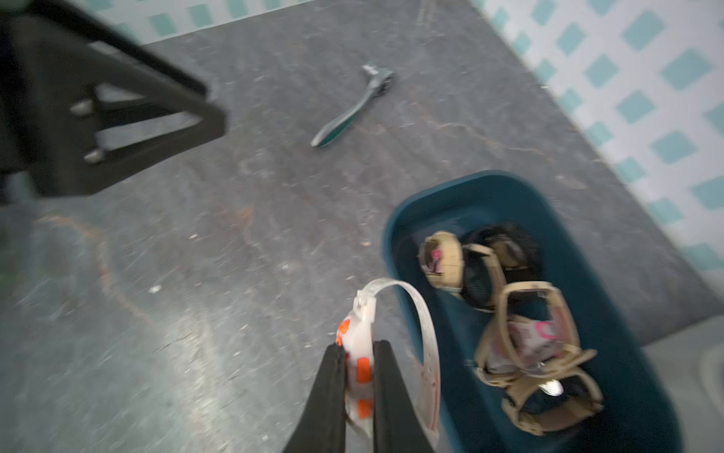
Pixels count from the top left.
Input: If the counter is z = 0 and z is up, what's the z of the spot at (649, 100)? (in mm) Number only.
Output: 50
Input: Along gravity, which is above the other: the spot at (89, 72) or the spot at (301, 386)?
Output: spot at (89, 72)
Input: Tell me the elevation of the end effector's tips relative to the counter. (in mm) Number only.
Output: 167
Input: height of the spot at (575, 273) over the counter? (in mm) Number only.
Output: 53
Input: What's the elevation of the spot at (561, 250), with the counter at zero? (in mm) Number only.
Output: 52
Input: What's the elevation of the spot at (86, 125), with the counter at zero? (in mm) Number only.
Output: 177
